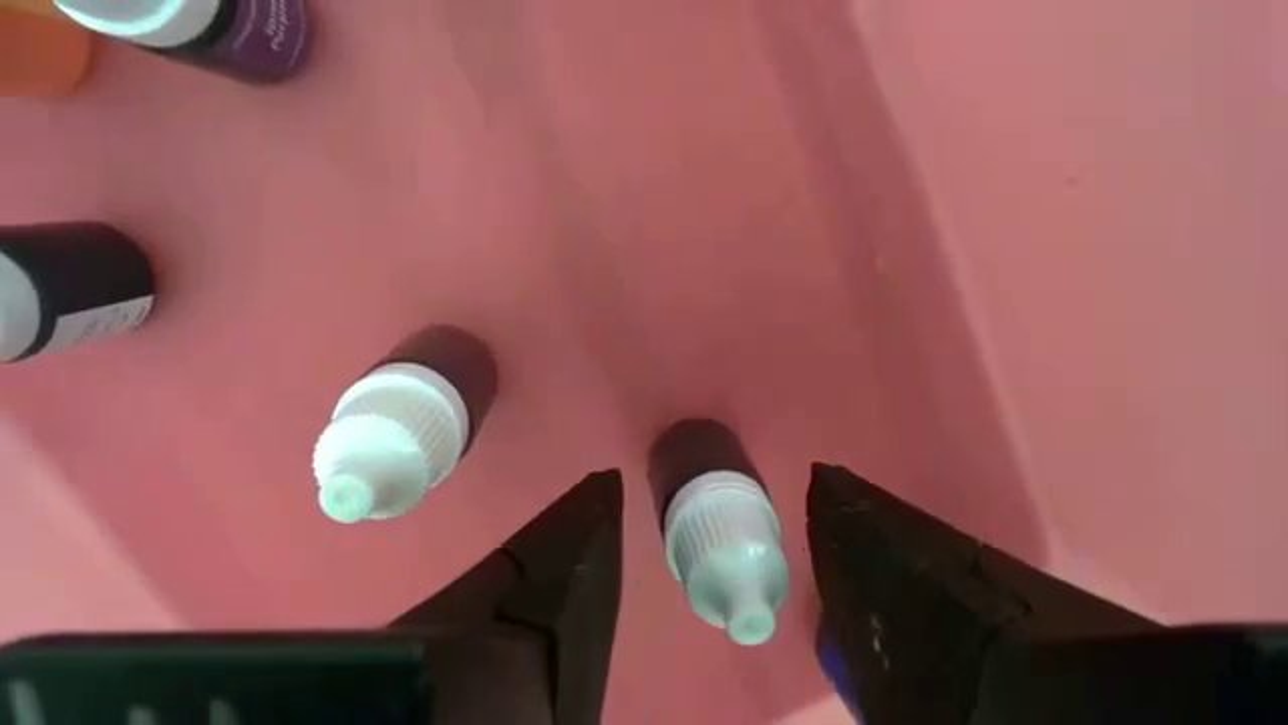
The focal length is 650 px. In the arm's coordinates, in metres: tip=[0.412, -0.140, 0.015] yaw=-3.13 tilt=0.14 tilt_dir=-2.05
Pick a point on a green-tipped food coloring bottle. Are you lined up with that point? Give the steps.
Green-tipped food coloring bottle: at (719, 544)
Where the gripper would land: (709, 482)
Gap right in the image ≈ -0.003 m
Gap up in the image ≈ 0.001 m
Image right, in the arm's axes = (cos(yaw), sin(yaw)) = (cos(-3.13), sin(-3.13)) = (-1.000, -0.012)
Image up, in the arm's axes = (-sin(yaw), cos(yaw)) = (0.012, -1.000)
Move = gap right * image right + gap up * image up = -0.003 * (-1.000, -0.012) + 0.001 * (0.012, -1.000) = (0.003, -0.001) m
Target = tip + move = (0.412, -0.140) + (0.003, -0.001) = (0.415, -0.141) m
Distance to move = sqrt(0.003^2 + (-0.001)^2) = 0.003 m
Lined up (within 0.02 m)? 0.003 < 0.02, so yes
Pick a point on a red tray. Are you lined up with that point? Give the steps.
Red tray: at (1047, 240)
Where the gripper would land: (709, 482)
Gap right in the image ≈ 0.064 m
Gap up in the image ≈ 0.038 m
Image right, in the arm's axes = (cos(yaw), sin(yaw)) = (cos(-3.13), sin(-3.13)) = (-1.000, -0.012)
Image up, in the arm's axes = (-sin(yaw), cos(yaw)) = (0.012, -1.000)
Move = gap right * image right + gap up * image up = 0.064 * (-1.000, -0.012) + 0.038 * (0.012, -1.000) = (-0.064, -0.039) m
Target = tip + move = (0.412, -0.140) + (-0.064, -0.039) = (0.348, -0.179) m
Distance to move = sqrt((-0.064)^2 + (-0.039)^2) = 0.075 m
Lined up (within 0.02 m)? 0.075 >= 0.02, so no
